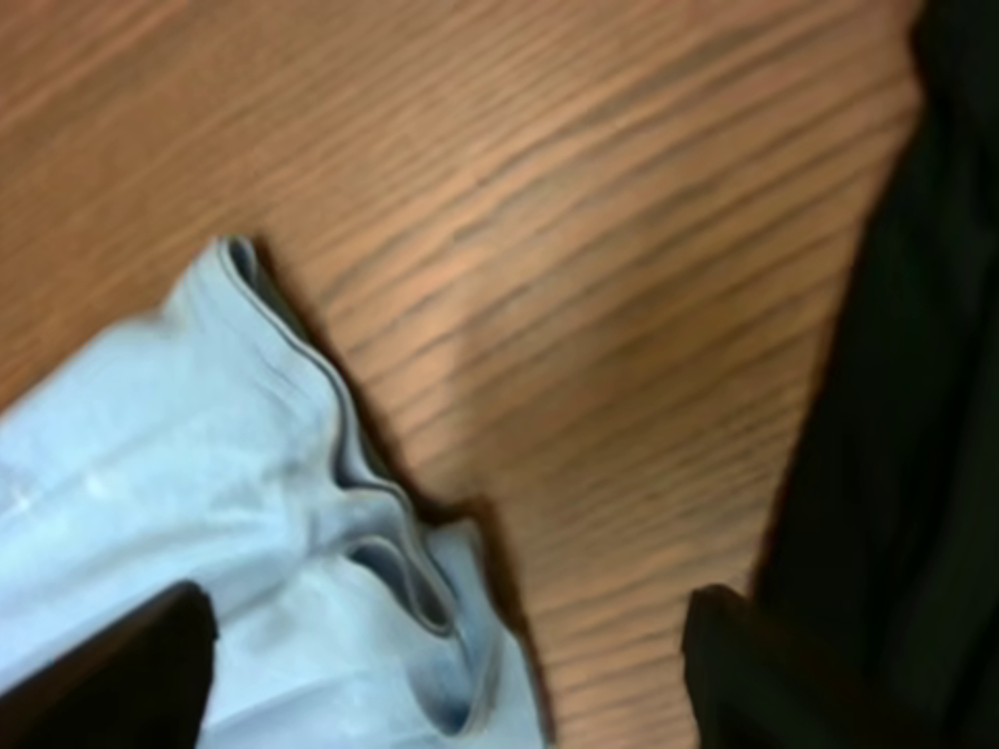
How far are you from the long black garment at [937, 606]? Measure from the fingertips. Roughly is fine. Reply in plain English.
Distance is 0.16 m.
